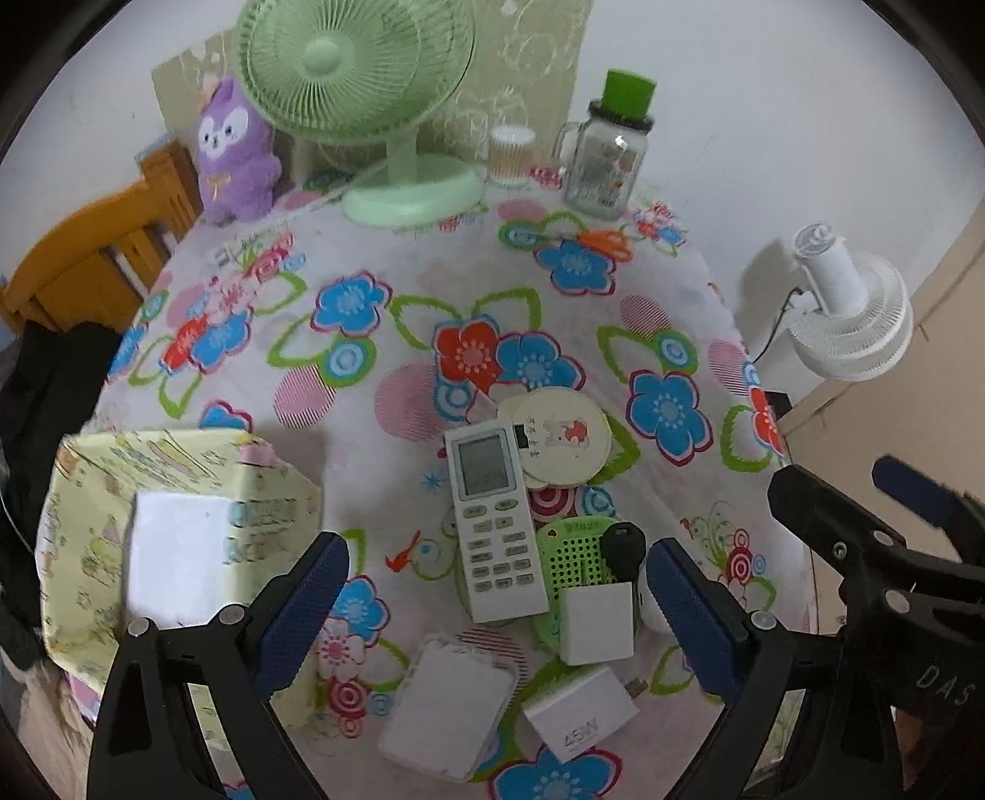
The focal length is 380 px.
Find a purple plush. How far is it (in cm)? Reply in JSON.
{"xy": [237, 162], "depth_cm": 29.1}
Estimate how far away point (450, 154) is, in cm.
42.2
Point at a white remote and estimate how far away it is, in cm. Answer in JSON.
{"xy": [500, 559], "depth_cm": 20.4}
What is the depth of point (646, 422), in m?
0.273
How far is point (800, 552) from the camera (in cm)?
23.4
